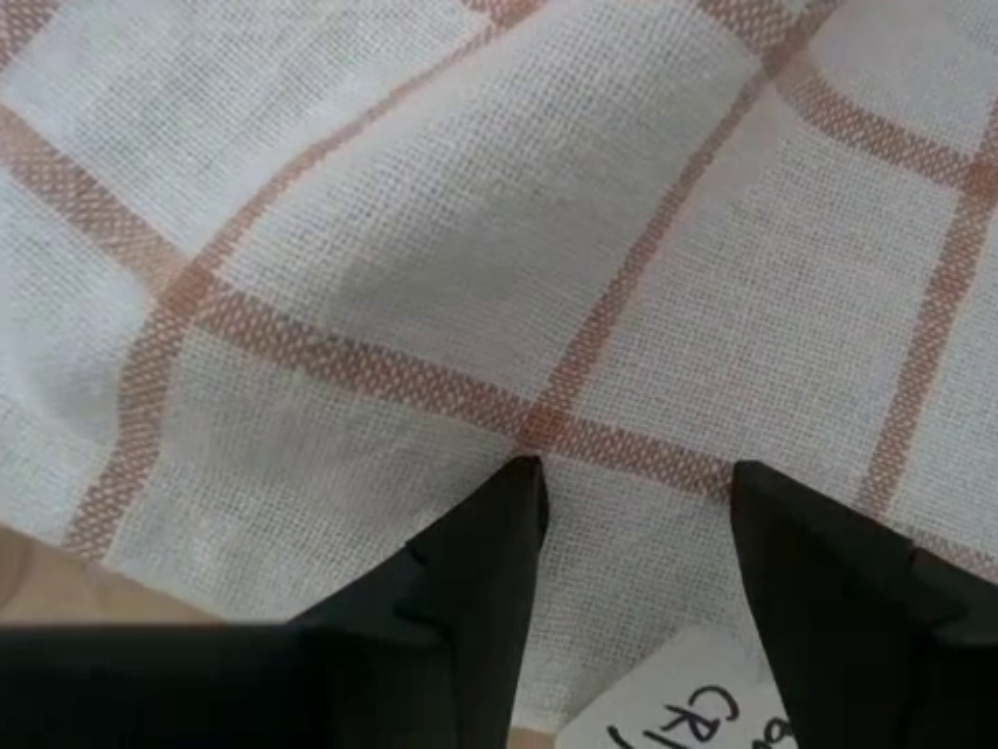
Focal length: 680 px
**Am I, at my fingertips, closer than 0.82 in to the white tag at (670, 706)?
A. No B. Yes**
A.

